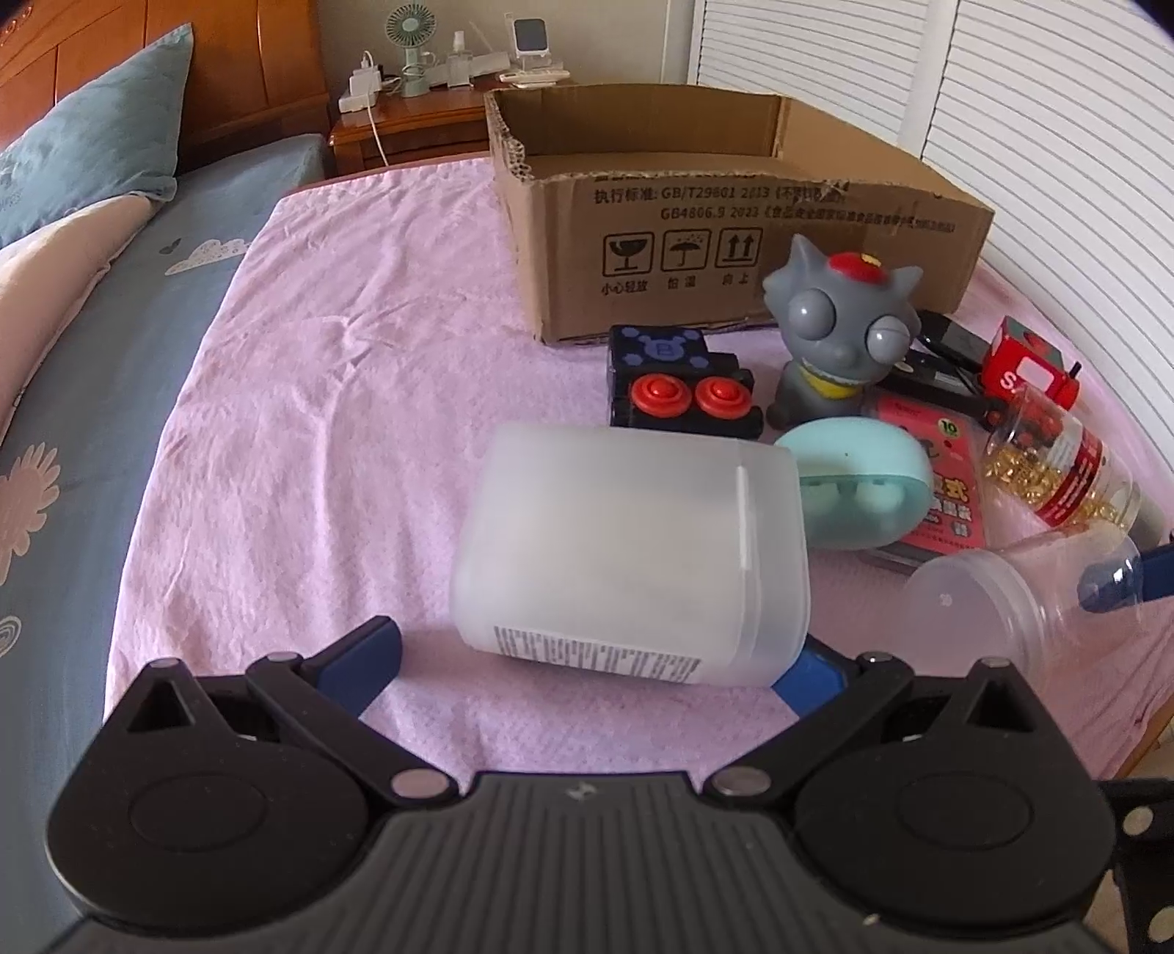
Question: To pick up the frosted white plastic container near (654, 555), how wide is it across in inches?
Answer: Approx. 3.2 inches.

Question: Can you estimate how far the frosted white plastic container near (654, 555) is from the cardboard box near (654, 203) in inches?
Answer: Approx. 5.2 inches.

Question: Need the farther of the frosted white plastic container near (654, 555) and the cardboard box near (654, 203) from the camera.
Answer: The cardboard box.

